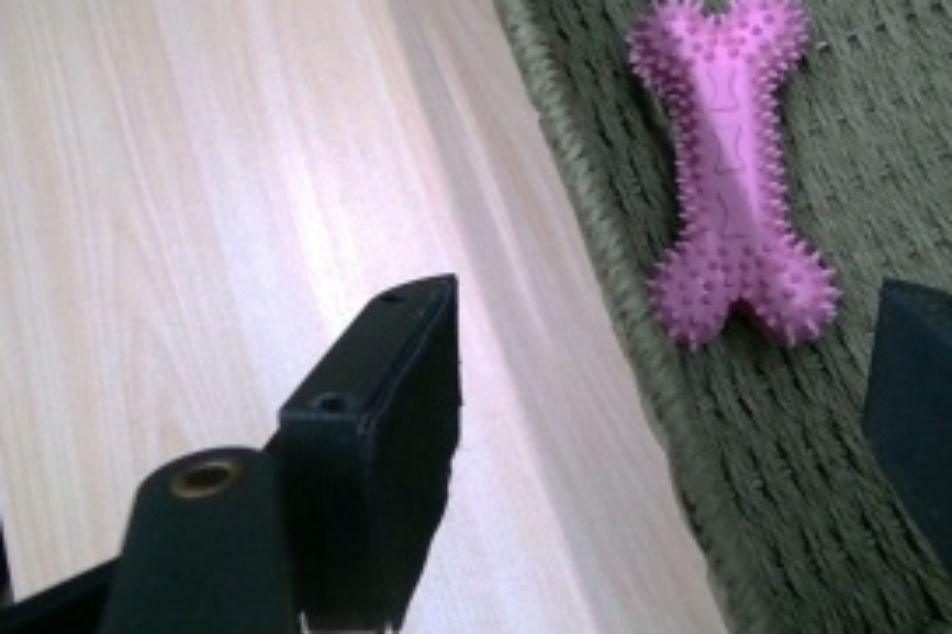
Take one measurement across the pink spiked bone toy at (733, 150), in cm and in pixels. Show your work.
Real size ≈ 9.5 cm
Opposite edges: (722, 18), (748, 311)
Size in the image = √((748 − 722)² + (311 − 18)²) = 294 px
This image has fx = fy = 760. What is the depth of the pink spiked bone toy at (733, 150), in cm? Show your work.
Distance from the camera = focal length × real size / size in the image = 760 × 9.5 / 294 = 24.6 cm
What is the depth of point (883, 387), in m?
0.102
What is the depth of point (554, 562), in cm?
24.3
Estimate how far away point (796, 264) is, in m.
0.222
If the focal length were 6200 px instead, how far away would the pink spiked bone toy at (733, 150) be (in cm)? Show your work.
Distance from the camera = focal length × real size / size in the image = 6200 × 9.5 / 294 = 200.3 cm
